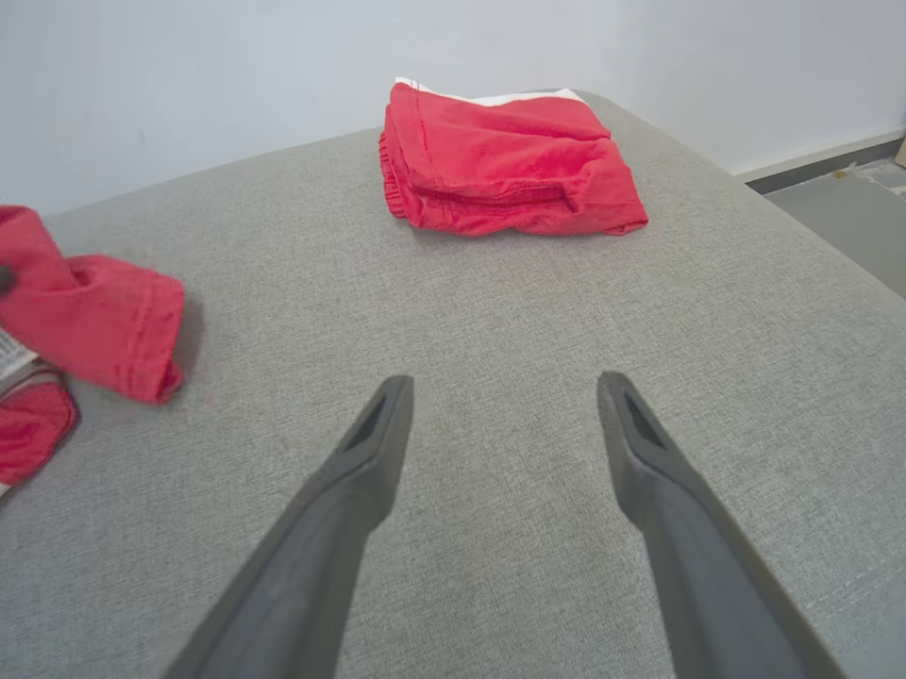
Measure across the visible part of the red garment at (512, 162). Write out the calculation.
Physical size ~ 15.4 cm
Edges: (381, 155), (628, 169)
Apparent size = sqrt((628 - 381)**2 + (169 - 155)**2) = 247 px
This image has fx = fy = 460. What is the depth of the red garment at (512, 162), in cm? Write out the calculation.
Distance from the camera = focal length * physical size / apparent size = 460 * 15.4 / 247 = 28.7 cm
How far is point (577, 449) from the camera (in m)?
0.196
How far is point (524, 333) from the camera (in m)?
0.233
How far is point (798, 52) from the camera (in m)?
0.706
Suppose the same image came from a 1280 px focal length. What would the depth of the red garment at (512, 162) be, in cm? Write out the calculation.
Distance from the camera = focal length * physical size / apparent size = 1280 * 15.4 / 247 = 79.8 cm
